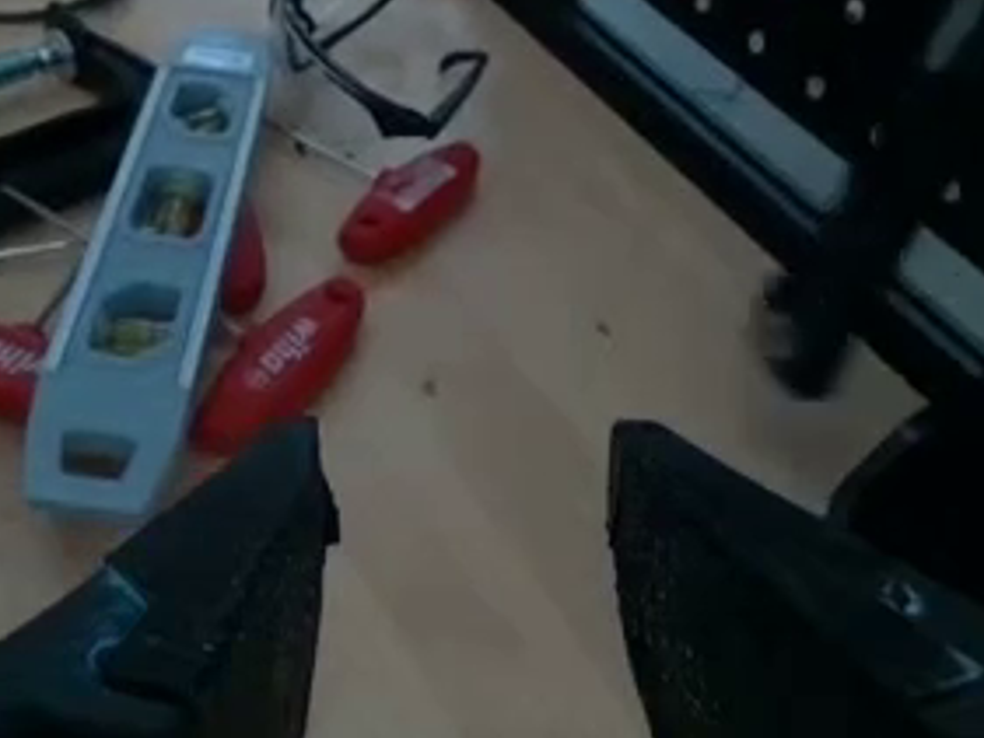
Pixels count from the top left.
In a 1x2 grid whose cells are indexed by increasing x, which cell contains the silver level, column 1 or column 0?
A) column 1
B) column 0
B)
Would the silver level be in the half of this photo touching the neighbouring image if the neighbour went on the right?
A) no
B) yes
A)
